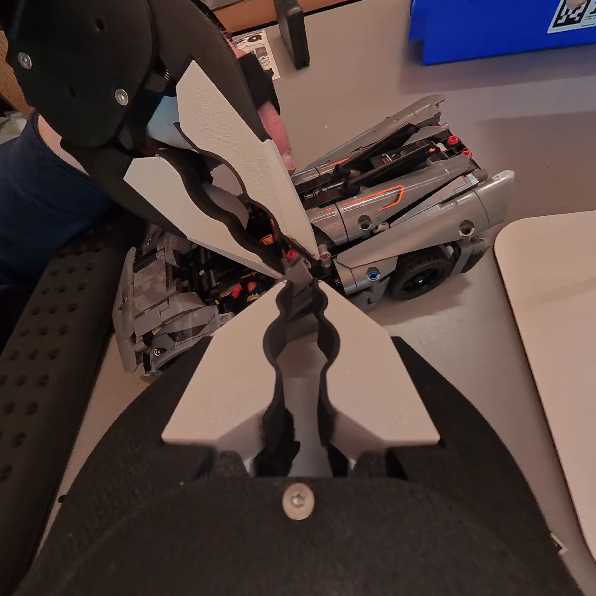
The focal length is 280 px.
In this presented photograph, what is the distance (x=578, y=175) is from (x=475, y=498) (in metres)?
0.290

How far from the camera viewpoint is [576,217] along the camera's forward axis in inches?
8.04

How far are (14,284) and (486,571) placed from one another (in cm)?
48.7

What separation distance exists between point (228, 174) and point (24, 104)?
492 mm

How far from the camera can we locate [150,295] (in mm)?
198

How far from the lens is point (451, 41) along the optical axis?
30.9cm

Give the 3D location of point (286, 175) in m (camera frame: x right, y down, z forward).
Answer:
(-0.005, -0.060, 0.140)

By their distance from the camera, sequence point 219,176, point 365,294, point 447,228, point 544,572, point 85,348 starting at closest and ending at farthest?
point 544,572
point 447,228
point 365,294
point 85,348
point 219,176

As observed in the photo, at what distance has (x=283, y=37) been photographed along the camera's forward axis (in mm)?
423

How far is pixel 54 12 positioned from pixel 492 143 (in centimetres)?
31.2

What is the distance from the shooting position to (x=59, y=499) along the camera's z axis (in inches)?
7.60

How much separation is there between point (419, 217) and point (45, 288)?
1.115 ft

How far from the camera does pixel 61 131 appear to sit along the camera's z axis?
0.136 m

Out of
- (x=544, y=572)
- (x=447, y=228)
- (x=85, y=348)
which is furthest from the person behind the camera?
(x=85, y=348)

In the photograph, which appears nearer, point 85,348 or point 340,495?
point 340,495

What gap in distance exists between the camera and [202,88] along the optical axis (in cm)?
12.4

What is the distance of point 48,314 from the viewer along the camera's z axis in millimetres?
256

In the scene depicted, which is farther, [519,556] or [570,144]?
[570,144]

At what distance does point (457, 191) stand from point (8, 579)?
1.196 feet

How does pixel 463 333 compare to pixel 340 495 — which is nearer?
pixel 340 495

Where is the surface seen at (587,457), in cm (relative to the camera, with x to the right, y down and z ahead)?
(15.4, 8.5, 14.1)

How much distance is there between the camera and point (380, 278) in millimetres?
171

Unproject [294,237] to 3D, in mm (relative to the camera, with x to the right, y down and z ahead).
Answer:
(-2, -32, 149)
